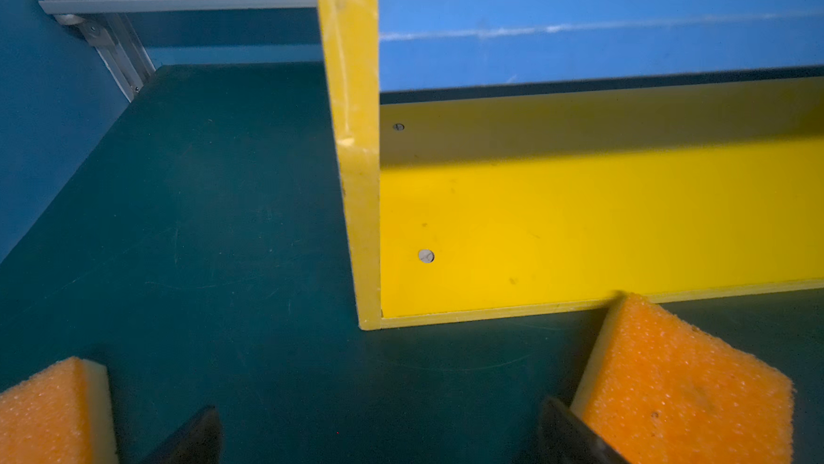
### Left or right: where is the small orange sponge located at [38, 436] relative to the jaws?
Left

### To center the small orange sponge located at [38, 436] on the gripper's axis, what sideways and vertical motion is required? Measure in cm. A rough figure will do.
15 cm left, then 5 cm down

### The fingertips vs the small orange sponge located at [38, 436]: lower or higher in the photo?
Higher

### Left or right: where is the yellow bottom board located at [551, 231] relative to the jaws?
Right

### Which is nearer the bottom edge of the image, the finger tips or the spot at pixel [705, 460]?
The spot at pixel [705, 460]

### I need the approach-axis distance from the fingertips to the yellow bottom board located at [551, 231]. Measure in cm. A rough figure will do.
12 cm

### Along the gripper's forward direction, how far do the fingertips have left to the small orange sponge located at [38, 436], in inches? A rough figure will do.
1 in

